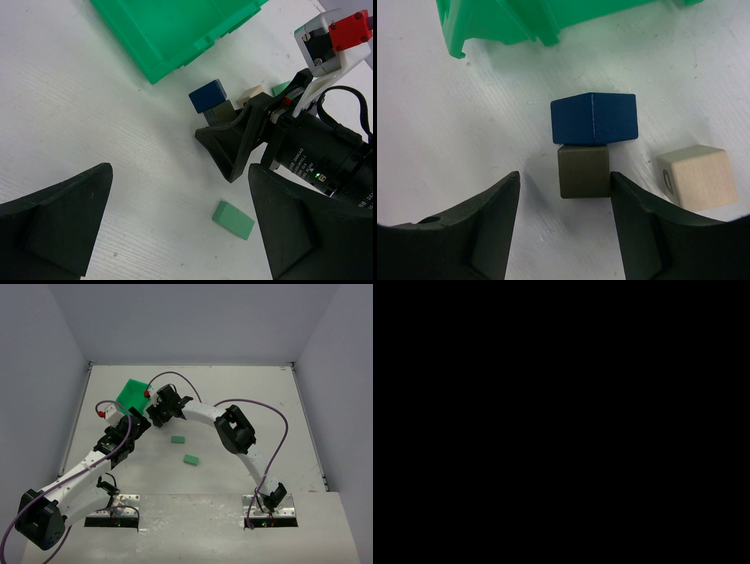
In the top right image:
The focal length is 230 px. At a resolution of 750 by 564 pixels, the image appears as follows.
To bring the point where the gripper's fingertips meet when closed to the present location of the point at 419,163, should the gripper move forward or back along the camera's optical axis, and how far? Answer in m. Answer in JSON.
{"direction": "forward", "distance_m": 0.026}

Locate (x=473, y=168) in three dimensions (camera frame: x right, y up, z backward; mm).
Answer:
(-71, -18, -170)

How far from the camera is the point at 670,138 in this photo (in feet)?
0.492

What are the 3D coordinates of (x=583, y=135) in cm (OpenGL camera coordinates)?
(0.9, 0.5, -13.5)

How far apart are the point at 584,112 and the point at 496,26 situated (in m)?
0.066

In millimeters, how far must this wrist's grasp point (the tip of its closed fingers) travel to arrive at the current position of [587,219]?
40

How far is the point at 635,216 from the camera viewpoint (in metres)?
0.097

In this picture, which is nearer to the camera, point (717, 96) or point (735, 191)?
point (735, 191)

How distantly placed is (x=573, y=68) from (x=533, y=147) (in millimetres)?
61

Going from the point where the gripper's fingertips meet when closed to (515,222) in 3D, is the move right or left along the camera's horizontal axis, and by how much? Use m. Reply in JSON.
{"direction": "left", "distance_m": 0.038}

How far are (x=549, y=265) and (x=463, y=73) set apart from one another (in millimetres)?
154

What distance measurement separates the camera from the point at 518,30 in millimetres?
134

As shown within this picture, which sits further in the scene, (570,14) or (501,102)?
(501,102)

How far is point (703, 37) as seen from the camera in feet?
0.468

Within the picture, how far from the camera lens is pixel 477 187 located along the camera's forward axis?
0.559ft

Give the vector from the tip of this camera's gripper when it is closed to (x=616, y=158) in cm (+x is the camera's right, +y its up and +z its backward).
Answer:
(3.4, 0.8, -0.6)

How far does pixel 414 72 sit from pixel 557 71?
0.357ft

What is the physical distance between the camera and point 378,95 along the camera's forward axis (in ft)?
0.574

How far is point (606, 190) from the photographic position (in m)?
0.131

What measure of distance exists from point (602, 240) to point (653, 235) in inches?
3.69

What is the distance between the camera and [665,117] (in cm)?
15.0

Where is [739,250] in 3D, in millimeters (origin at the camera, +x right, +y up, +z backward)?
(33, -21, -44)

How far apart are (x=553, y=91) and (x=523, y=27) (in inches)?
1.98

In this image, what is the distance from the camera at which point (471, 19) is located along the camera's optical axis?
0.349ft
